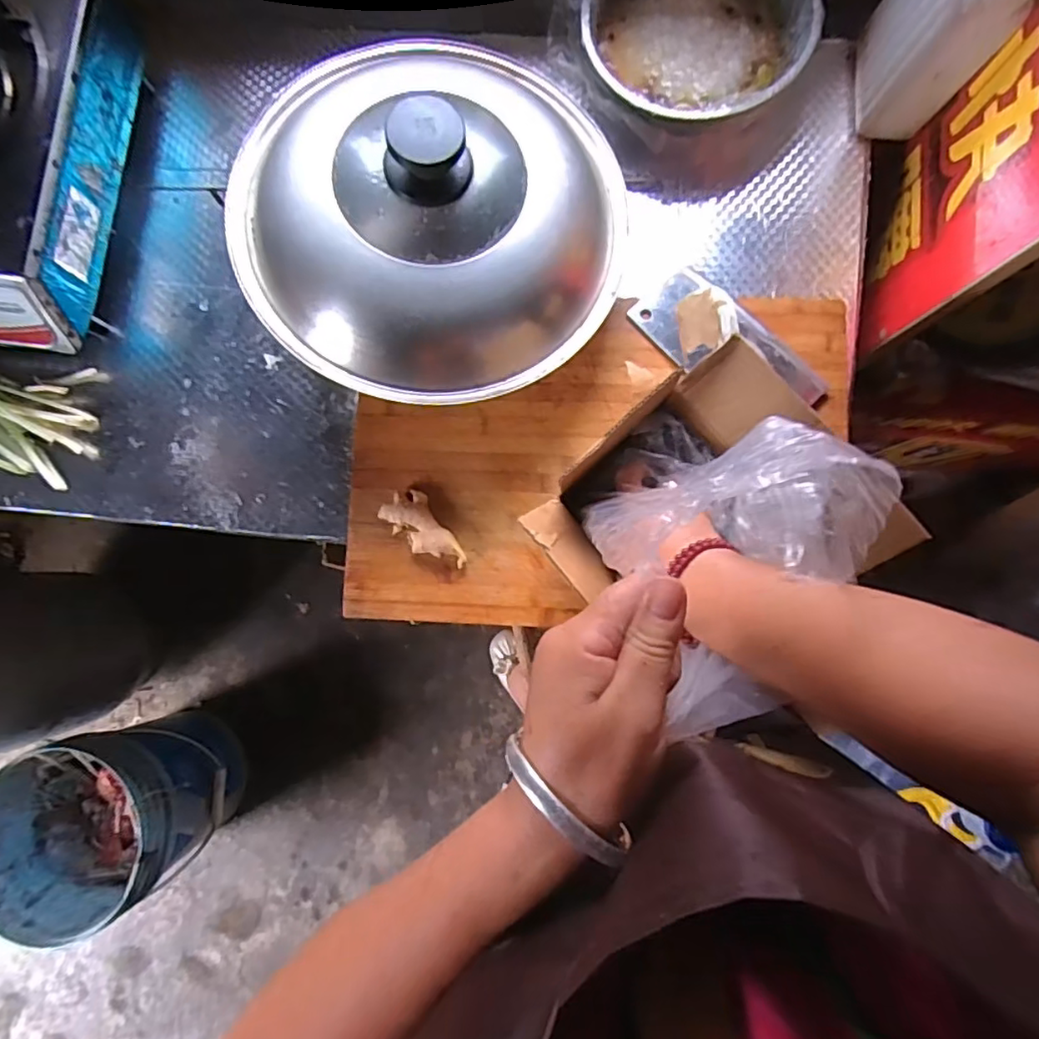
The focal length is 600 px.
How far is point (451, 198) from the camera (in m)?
0.436
